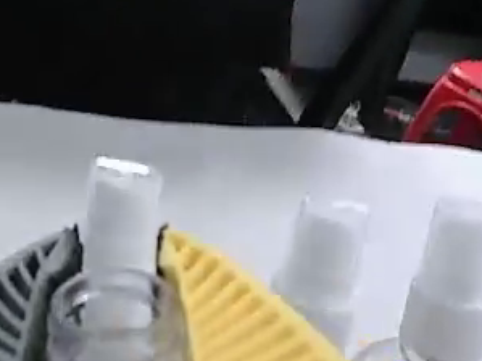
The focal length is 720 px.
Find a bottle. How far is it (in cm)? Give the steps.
Pixel: (318, 278)
Edge pixels: (282, 266), (357, 278)
Span in the image = sqrt((357 - 282)**2 + (278 - 266)**2) = 76 px
True span ~ 1.9 cm
Depth = focal length * true span / span in the image = 720 * 1.9 / 76 = 18.0 cm
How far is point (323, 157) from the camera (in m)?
0.520
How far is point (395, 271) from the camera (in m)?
0.413
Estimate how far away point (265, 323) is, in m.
0.101
